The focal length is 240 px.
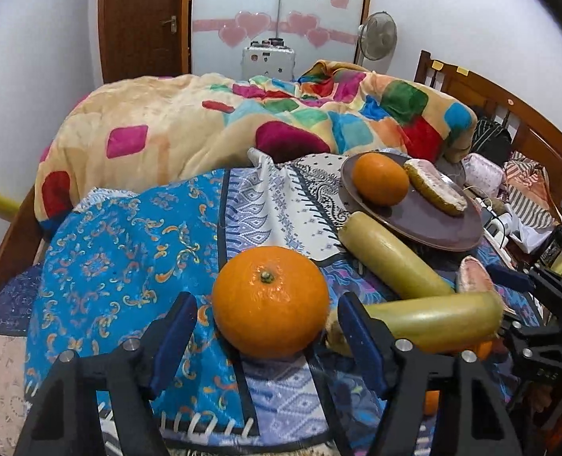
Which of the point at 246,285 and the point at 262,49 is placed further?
the point at 262,49

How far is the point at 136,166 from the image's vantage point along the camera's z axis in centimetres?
38.3

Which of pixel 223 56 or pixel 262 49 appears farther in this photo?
pixel 223 56

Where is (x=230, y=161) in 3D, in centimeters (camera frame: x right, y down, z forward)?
(-8.6, -11.6, 40.4)

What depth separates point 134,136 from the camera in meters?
0.402

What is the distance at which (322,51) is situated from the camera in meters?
1.680

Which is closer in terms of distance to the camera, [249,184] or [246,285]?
[246,285]

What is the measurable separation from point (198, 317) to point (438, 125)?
706 mm

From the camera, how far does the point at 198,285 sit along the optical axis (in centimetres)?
15.4

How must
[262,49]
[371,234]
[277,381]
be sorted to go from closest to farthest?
[277,381] → [371,234] → [262,49]

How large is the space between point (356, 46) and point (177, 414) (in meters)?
2.481

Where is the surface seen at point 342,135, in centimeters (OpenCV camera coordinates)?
(14.9, -22.0, 54.1)

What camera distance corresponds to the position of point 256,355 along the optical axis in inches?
4.62

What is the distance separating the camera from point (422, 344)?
10.7 cm

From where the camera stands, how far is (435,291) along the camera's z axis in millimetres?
143

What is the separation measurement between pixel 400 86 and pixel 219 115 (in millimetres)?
564

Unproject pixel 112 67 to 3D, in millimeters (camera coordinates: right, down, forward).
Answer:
(-1659, -1651, 1605)

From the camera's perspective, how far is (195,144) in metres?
0.422

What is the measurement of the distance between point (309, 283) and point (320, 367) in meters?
0.058

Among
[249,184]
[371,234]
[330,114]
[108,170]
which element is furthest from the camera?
[330,114]

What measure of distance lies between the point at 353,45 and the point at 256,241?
2.334 m

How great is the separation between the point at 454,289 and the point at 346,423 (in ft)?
0.514

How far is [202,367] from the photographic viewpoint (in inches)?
4.69
